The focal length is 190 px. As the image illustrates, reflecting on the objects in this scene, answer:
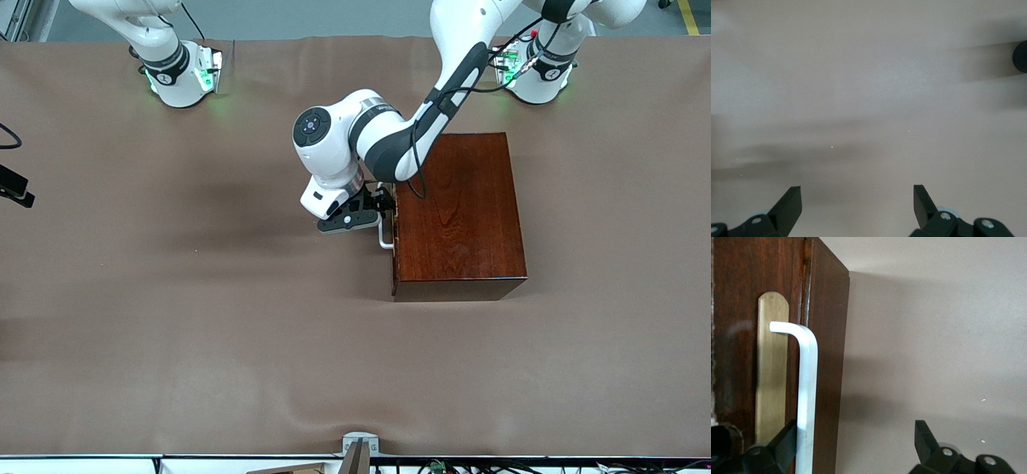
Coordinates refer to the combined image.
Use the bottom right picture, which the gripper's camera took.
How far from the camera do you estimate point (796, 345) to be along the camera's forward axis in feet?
0.544

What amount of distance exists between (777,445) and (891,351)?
0.187 m

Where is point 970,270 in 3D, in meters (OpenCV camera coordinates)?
(0.125, -0.109, 0.238)

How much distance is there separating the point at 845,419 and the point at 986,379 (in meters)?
0.203

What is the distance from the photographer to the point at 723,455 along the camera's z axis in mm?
108

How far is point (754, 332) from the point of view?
12.6 cm

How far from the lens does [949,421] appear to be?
256 millimetres

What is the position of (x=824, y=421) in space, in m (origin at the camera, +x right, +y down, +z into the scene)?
(-0.057, 0.079, 0.236)

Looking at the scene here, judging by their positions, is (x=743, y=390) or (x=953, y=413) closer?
(x=743, y=390)

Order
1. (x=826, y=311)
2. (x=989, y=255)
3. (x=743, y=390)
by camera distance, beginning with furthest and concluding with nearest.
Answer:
(x=989, y=255)
(x=826, y=311)
(x=743, y=390)

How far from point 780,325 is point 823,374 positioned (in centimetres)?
9.5

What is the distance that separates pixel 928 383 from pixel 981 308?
0.116m

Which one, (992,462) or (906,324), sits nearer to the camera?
(992,462)

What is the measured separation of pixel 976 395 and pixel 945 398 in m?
0.038

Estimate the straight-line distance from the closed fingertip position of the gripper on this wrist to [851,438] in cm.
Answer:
14.3

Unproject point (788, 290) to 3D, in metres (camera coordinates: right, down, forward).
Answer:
(-0.066, -0.054, 0.153)

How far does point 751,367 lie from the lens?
0.415 feet

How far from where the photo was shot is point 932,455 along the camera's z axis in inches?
4.08

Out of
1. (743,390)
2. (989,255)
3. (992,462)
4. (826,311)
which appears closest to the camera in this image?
(992,462)

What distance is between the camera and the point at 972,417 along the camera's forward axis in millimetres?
248

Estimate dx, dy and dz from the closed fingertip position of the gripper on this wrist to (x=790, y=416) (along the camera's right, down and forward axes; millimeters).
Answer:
(-60, -10, 3)

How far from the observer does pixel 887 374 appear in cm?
27.2

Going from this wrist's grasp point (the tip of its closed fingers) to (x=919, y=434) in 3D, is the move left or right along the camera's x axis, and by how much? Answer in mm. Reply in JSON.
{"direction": "right", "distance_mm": 46}

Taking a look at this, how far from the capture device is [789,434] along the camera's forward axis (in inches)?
5.05

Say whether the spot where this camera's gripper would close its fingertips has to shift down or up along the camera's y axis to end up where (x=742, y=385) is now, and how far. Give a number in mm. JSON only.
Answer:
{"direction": "up", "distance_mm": 45}

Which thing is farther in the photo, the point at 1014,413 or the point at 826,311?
the point at 1014,413

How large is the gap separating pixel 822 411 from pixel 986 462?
0.176 metres
